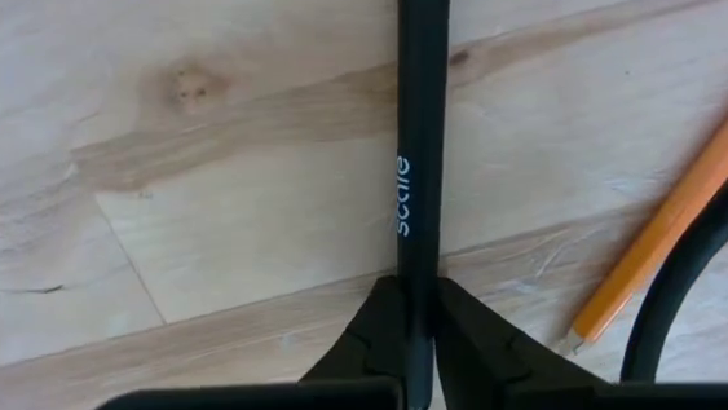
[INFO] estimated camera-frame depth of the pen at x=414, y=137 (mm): 80
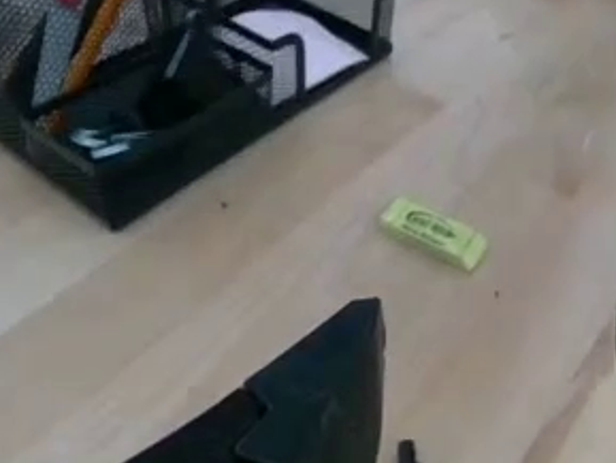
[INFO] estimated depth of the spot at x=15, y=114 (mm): 334
